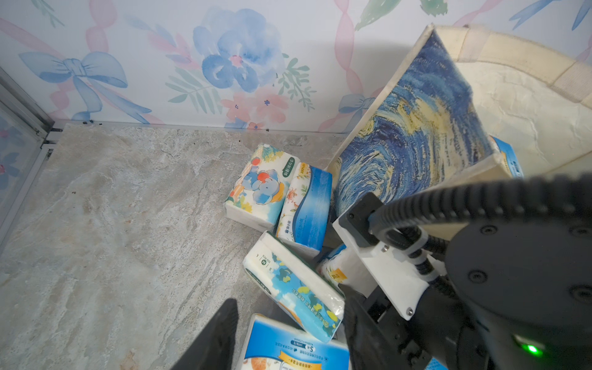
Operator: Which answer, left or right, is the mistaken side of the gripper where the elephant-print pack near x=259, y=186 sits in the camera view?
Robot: Right
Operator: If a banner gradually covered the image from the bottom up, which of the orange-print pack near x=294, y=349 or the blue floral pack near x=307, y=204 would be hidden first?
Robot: The orange-print pack
